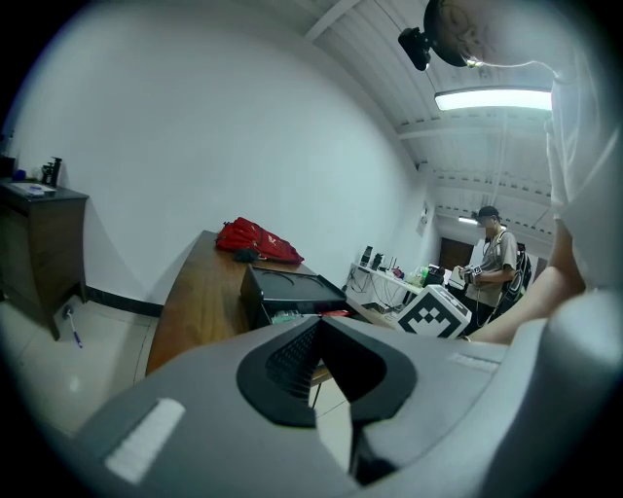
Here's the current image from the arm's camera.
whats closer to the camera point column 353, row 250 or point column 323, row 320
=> Point column 323, row 320.
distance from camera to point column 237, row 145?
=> 2.6 feet.
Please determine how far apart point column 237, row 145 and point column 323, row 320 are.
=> 3.7 feet.
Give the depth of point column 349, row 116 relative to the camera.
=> 3.9 feet.
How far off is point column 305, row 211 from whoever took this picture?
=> 4.0 feet.
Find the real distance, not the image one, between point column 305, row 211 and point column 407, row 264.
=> 7.4 feet.
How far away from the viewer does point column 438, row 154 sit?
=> 6.0 feet.
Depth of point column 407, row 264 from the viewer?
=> 8.0 feet.
